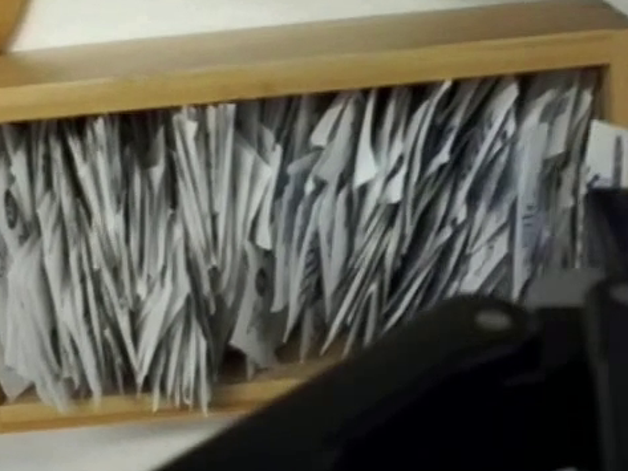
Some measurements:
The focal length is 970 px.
viewer distance to the point at (372, 175): 226 millimeters
the point at (349, 102) range from camera: 233 millimeters
distance camera to the point at (494, 145): 227 millimeters
distance between the point at (173, 243) and the point at (217, 331): 24 millimeters
3D dist the point at (349, 102) to the point at (494, 145): 36 millimeters
the point at (173, 243) distance from lens: 233 millimeters
